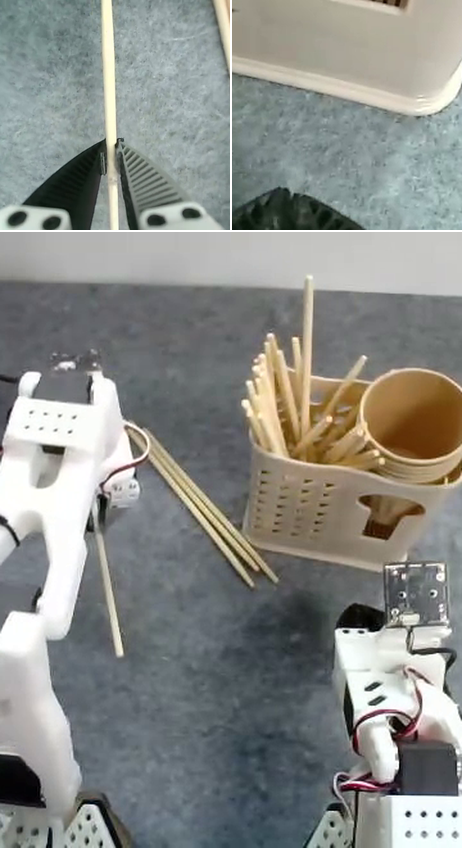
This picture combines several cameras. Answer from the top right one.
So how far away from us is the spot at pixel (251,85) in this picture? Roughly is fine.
19 centimeters
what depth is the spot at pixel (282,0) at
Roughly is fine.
15 centimeters
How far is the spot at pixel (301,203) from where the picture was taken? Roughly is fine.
12 centimeters
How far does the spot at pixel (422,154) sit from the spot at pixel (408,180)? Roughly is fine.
1 centimeter
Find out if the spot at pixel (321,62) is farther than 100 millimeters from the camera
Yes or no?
yes
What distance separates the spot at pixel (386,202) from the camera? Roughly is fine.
17 centimeters
